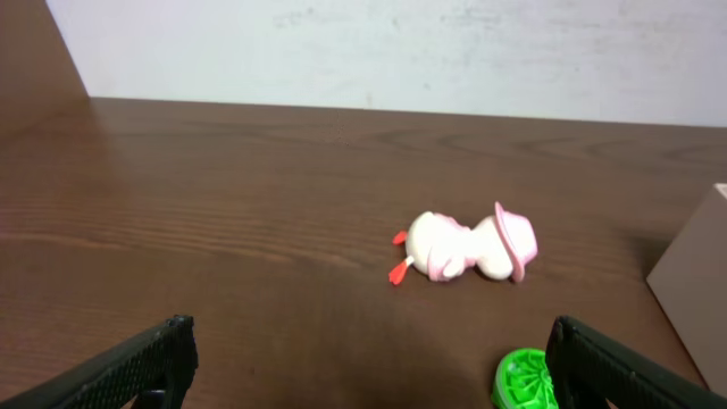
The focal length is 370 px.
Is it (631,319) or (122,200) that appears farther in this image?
(122,200)

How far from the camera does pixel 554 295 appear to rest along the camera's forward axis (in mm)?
304

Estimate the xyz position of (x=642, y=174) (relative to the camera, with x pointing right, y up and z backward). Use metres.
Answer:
(0.345, 0.038, -0.456)

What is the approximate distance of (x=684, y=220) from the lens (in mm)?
384

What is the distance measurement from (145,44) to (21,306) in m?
0.443

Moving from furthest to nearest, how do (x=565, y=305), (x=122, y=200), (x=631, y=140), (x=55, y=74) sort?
(x=55, y=74) → (x=631, y=140) → (x=122, y=200) → (x=565, y=305)

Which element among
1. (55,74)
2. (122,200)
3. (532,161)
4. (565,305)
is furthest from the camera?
(55,74)

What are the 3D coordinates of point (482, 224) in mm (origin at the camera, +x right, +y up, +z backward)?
(98, -16, -313)

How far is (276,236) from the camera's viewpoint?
35.7cm

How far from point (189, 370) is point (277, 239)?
26.3cm

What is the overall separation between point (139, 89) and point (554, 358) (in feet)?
2.386

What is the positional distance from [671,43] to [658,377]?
0.608 m

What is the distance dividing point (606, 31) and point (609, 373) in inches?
22.36

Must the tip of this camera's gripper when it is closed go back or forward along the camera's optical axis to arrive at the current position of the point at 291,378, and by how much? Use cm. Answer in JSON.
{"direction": "forward", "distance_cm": 15.1}

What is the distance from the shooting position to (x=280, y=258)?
335 millimetres

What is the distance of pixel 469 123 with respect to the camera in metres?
0.566

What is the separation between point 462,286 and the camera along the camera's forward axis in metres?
0.311

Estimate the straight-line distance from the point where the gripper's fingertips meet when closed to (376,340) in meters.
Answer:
0.187

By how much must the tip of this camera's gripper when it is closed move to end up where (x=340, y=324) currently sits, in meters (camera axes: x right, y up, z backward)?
(-0.019, -0.057, -0.185)

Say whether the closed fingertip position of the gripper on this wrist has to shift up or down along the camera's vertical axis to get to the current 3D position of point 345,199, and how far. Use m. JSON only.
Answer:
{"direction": "up", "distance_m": 0.040}

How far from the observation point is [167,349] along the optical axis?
0.283ft

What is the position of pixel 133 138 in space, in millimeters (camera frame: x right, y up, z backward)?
(-331, 95, -519)

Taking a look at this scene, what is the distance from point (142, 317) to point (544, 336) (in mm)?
306

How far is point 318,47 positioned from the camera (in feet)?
1.787

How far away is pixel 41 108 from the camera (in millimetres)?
563

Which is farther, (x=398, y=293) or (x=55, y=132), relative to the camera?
(x=55, y=132)

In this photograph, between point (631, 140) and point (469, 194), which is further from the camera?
point (631, 140)
